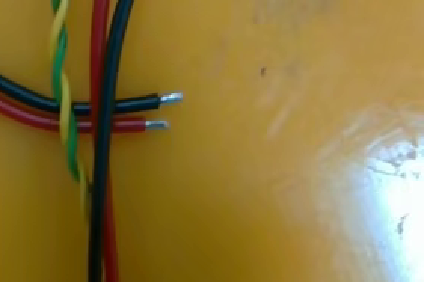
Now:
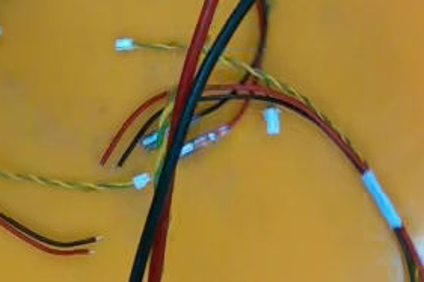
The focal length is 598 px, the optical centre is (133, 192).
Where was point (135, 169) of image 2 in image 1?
out of view
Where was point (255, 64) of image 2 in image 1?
out of view
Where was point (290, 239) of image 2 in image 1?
out of view
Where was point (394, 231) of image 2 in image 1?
out of view
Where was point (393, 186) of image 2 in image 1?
out of view
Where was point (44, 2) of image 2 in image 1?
out of view
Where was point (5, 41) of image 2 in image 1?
out of view
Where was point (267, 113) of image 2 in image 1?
out of view
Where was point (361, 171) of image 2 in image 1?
out of view
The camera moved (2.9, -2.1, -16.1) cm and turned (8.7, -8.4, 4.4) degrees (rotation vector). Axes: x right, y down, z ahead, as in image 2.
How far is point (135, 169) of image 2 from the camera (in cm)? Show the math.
In image 1: out of view, so can't triangulate
Depth by eye ~ 22.8 cm
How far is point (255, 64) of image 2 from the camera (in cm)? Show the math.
In image 1: out of view, so can't triangulate
Depth by eye ~ 21.1 cm
